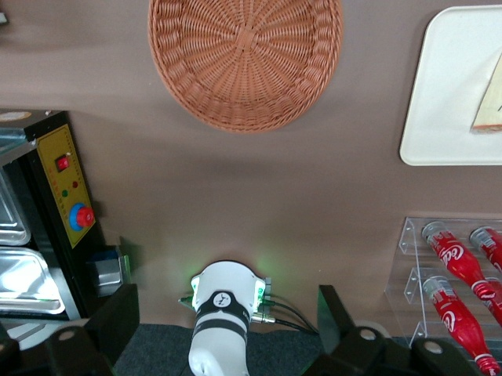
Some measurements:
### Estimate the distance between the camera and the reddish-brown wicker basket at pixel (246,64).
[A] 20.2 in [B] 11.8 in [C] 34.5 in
[A] 20.2 in

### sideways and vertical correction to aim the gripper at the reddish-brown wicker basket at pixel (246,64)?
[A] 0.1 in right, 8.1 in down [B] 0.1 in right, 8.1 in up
[B] 0.1 in right, 8.1 in up

